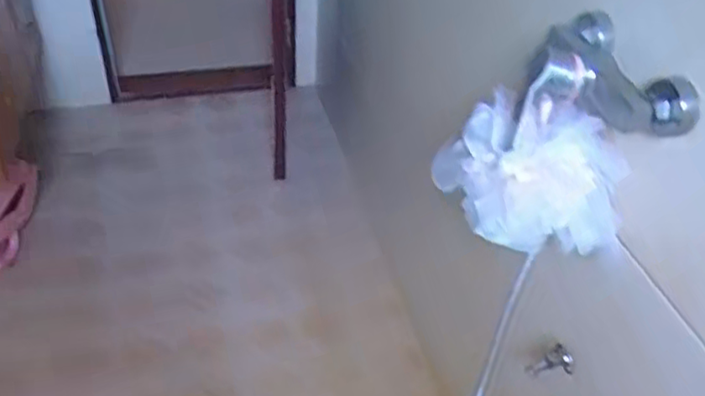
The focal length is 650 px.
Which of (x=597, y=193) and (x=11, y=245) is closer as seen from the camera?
(x=597, y=193)

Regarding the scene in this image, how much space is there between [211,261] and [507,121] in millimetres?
1286

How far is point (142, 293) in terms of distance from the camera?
1.759 metres

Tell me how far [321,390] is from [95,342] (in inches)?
22.82

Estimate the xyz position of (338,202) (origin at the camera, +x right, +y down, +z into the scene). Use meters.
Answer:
(-0.039, 0.013, 1.818)

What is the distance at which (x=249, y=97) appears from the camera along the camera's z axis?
2.370m

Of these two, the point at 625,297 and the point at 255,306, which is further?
the point at 255,306

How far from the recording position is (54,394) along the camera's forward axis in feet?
5.010

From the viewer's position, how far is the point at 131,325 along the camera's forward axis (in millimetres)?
1689

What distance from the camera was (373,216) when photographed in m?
1.694

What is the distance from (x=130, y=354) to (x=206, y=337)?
0.187 meters

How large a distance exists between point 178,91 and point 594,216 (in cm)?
177.9

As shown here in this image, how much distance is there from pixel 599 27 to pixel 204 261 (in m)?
1.346

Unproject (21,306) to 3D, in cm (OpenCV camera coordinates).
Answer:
(-85.2, 28.0, 166.7)

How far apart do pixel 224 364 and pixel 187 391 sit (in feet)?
0.348

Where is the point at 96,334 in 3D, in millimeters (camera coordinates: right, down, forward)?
(-648, 346, 1643)

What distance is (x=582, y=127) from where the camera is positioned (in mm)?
703

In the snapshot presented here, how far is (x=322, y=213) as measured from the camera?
6.045 feet

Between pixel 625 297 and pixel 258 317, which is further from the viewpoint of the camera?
pixel 258 317

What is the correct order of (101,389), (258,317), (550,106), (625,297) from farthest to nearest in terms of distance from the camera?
(258,317) > (101,389) > (625,297) > (550,106)

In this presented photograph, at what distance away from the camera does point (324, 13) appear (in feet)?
7.756

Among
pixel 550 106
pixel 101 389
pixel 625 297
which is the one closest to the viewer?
pixel 550 106

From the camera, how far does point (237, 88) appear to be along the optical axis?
2.276 metres
